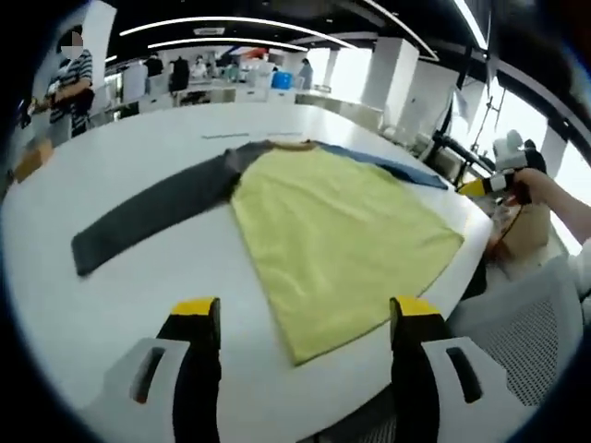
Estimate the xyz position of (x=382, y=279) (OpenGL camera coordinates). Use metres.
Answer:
(0.091, -0.070, -0.206)

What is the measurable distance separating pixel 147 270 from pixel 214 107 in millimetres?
840

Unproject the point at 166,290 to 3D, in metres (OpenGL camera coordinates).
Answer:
(-0.138, -0.072, -0.151)

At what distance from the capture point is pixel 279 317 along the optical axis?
0.156 m

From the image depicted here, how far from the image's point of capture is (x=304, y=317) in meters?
0.159

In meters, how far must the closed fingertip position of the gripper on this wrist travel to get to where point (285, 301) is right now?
0.056

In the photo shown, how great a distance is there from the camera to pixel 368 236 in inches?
10.19

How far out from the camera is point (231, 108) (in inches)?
28.77

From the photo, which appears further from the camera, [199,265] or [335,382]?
[199,265]

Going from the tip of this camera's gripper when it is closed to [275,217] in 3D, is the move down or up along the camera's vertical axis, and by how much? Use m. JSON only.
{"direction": "up", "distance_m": 0.052}

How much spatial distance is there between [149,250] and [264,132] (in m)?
0.447

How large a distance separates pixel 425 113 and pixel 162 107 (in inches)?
188.00

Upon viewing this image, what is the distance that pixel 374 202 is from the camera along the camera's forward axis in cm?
32.5

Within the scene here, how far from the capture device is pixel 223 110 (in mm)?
691

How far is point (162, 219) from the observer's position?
0.208 metres

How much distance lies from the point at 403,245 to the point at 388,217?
0.202ft

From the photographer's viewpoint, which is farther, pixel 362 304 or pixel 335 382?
pixel 362 304

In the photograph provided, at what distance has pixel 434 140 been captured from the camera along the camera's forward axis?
28.59 inches

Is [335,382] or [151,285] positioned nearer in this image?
[335,382]

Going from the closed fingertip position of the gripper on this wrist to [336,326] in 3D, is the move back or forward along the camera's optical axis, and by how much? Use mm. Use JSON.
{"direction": "forward", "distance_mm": 31}

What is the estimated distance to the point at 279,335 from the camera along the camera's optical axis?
0.145m

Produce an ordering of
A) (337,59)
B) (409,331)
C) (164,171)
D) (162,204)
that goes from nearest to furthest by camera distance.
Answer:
(409,331), (162,204), (164,171), (337,59)

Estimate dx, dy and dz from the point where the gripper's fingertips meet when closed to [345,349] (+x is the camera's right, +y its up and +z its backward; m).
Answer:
(0.039, -0.063, -0.016)

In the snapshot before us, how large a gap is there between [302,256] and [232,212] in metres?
0.111

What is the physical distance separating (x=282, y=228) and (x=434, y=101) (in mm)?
4710

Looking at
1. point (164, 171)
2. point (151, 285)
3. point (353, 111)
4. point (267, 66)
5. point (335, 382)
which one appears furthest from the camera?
point (353, 111)

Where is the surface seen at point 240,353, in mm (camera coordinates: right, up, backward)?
(-51, -109, -125)
